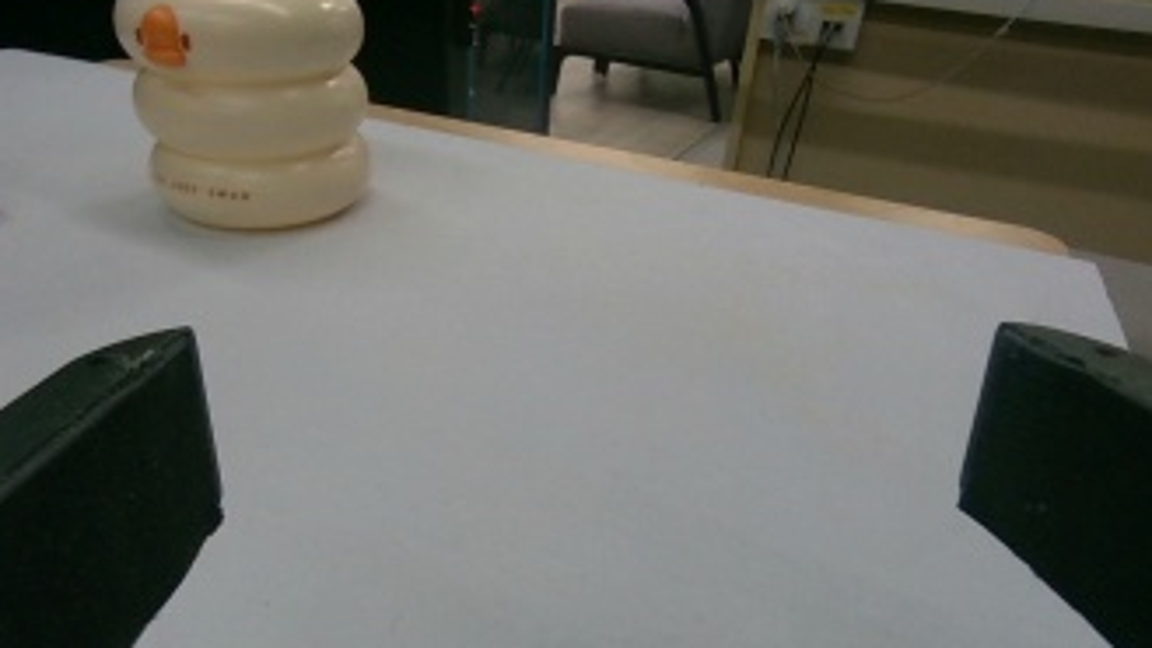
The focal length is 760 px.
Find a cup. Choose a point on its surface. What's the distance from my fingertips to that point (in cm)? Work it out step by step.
Where the fingertips would meet: pixel (594, 426), depth ≈ 11.2 cm
Cup: pixel (239, 40), depth ≈ 30.3 cm
Ahead = object depth - fingertip depth = 30.3 - 11.2 = 19.1 cm
Right of the fingertips ≈ -12.7 cm
Down from the fingertips ≈ -14.1 cm
Total distance = √(ahead² + right² + down²) = √(19.1² + (-12.7)² + (-14.1)²) = 26.9 cm
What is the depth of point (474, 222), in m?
0.378
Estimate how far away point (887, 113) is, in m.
1.401
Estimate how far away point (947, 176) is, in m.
1.397
